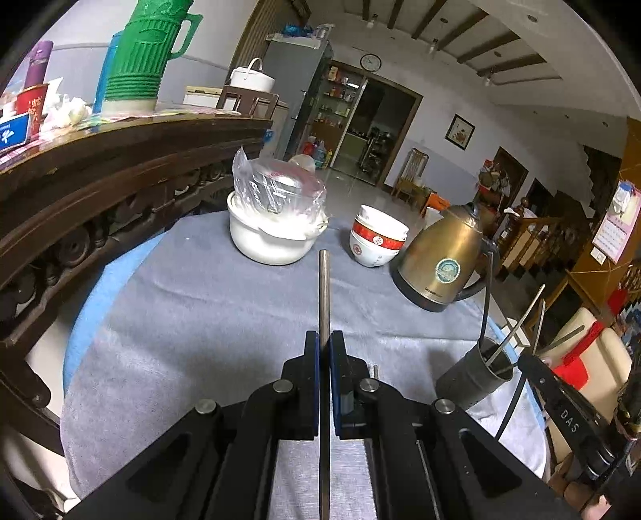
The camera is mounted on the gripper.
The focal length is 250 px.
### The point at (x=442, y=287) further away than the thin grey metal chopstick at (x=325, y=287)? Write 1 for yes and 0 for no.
1

